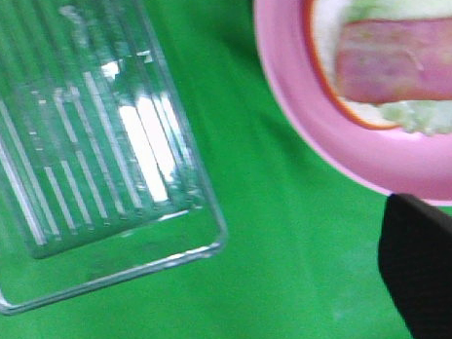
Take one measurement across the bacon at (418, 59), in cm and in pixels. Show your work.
True size ≈ 4.2 cm
Opposite edges: (416, 20), (420, 98)
Size in the image = √((420 − 416)² + (98 − 20)²) = 78 px
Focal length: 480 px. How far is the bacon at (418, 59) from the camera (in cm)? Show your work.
Depth = focal length × true size / size in the image = 480 × 4.2 / 78 = 25.8 cm
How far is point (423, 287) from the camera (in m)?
0.103
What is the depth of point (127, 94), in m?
0.292
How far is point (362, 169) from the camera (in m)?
0.273
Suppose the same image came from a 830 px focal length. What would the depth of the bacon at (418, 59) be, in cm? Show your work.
Depth = focal length × true size / size in the image = 830 × 4.2 / 78 = 44.7 cm
